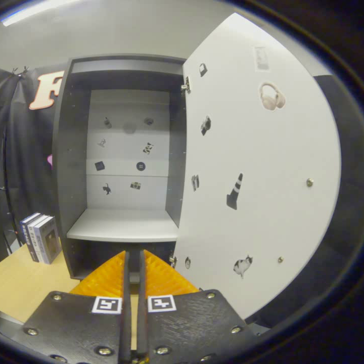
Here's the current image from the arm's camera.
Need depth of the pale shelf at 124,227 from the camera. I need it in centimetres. 46.7
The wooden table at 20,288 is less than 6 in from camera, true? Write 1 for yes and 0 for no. 0
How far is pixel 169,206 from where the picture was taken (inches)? 24.1
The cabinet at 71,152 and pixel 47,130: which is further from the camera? pixel 47,130
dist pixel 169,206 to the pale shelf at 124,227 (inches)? 8.0
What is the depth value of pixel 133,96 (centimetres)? 58.7
